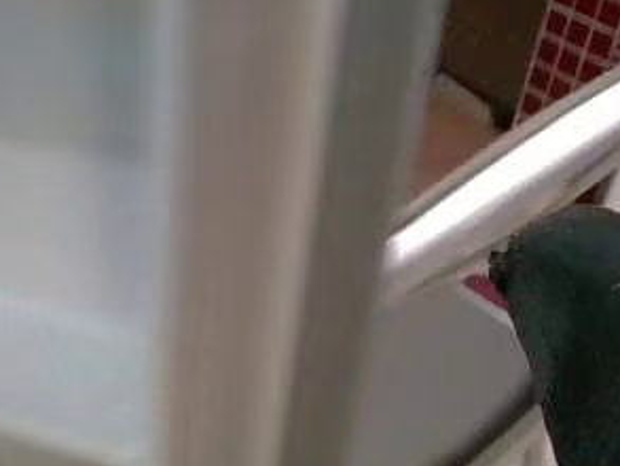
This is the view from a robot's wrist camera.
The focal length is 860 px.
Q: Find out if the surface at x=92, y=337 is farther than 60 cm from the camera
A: no
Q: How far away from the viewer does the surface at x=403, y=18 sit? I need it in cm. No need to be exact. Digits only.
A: 27
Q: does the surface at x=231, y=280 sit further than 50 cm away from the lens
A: no
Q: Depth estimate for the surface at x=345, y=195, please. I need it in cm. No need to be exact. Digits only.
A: 29
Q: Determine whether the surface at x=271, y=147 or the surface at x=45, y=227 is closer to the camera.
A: surface at x=271, y=147
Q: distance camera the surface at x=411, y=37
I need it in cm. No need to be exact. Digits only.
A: 28
